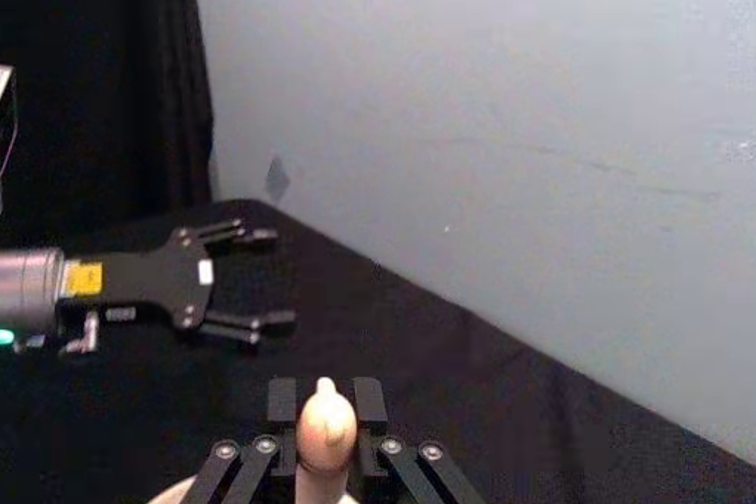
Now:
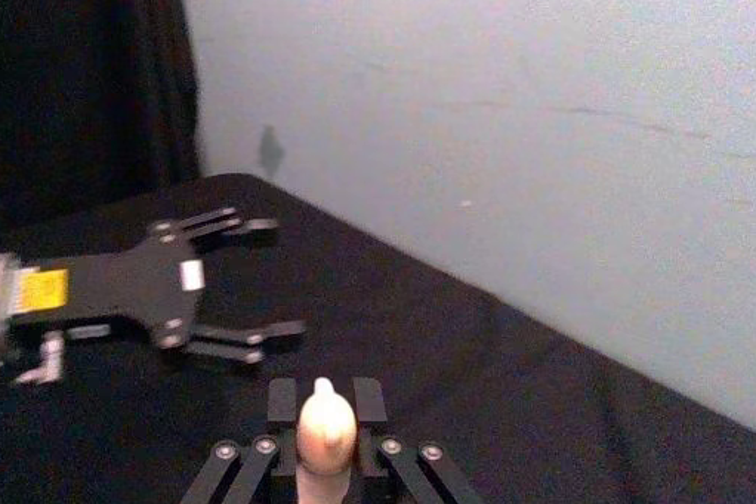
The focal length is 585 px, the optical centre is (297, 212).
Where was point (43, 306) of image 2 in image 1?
[84, 292]
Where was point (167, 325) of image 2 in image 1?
[185, 310]
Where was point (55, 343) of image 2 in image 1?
[93, 321]
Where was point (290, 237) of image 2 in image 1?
[291, 252]
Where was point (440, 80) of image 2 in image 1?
[426, 119]
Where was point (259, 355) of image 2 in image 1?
[260, 337]
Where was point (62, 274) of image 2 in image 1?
[100, 266]
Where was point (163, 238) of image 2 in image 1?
[182, 242]
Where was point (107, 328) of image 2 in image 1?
[134, 312]
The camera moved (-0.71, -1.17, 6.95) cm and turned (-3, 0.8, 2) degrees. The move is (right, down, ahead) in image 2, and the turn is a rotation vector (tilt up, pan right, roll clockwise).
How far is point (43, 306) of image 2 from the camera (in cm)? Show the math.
Match in image 1: (84, 292)
Lens distortion: small
With the camera's turn undone = (84, 292) rotated by (3, -0.8, -2) degrees = (78, 269)
Parallax in y = 269 - 306 = -37 px
Pixels from centre = 269 - 212 = 57 px
Depth = (focal length * move down - pixels from centre * move ahead) / parallax = (585 * (-1.17) - 57 * 6.95) / (-37) = (-684.45 - 396.15) / (-37) = -1080.6 / (-37) = 29.2 cm
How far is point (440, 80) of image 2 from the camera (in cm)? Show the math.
Match in image 1: (426, 119)
Lens distortion: small
With the camera's turn undone = (426, 119) rotated by (3, -0.8, -2) degrees = (415, 83)
Parallax in x = 415 - 440 = -25 px
Pixels from centre = 415 - 297 = 118 px
Depth = (focal length * move right - pixels from centre * move ahead) / parallax = (585 * (-0.71) - 118 * 6.95) / (-25) = (-415.35 - 820.1) / (-25) = -1235.45 / (-25) = 49.4 cm
